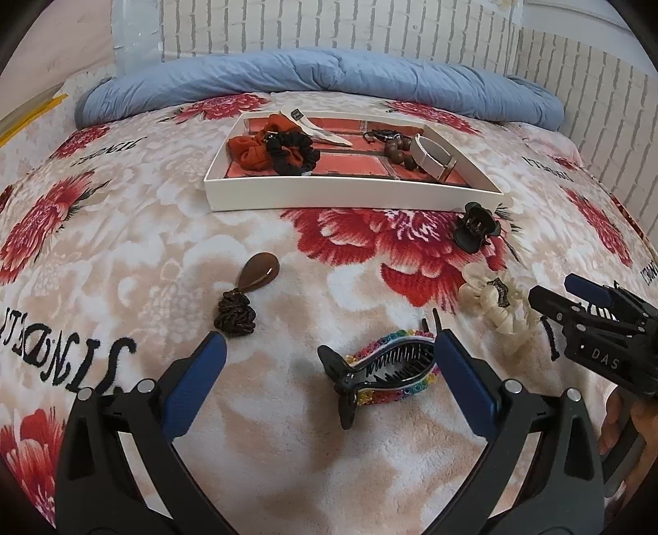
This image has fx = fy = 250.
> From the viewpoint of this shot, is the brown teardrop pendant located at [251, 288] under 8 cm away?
No
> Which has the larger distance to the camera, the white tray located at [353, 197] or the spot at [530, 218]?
The spot at [530, 218]
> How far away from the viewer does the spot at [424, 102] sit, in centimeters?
Approximately 67.6 cm
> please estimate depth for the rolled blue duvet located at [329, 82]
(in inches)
Approximately 24.9 in
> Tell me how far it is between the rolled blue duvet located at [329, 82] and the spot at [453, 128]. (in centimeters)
Approximately 39.0 cm
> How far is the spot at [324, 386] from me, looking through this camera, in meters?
Approximately 0.134 m
